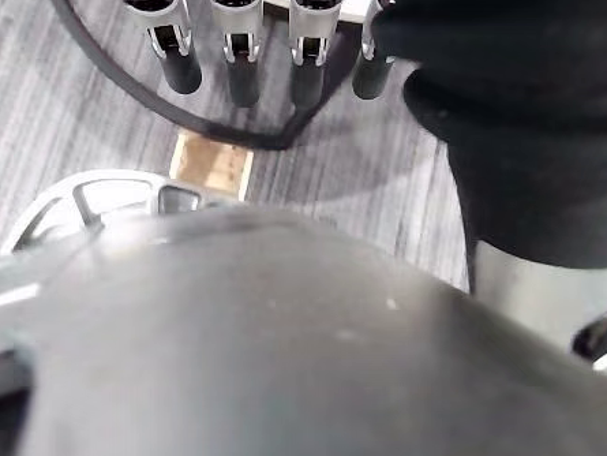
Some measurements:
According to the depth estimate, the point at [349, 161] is 57.8 centimetres from the camera.
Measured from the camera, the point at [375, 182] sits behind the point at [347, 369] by 45.3 centimetres.
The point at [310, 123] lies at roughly 57.5 centimetres from the camera.
